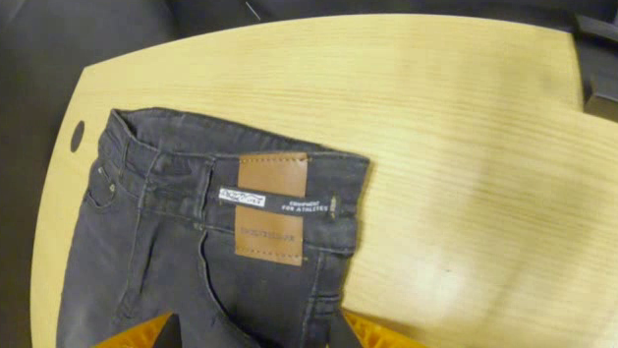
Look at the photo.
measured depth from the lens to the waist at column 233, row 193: 0.175 metres.
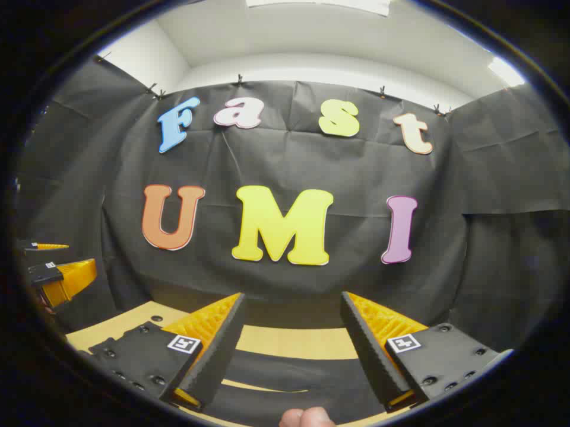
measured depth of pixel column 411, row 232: 0.719 metres.
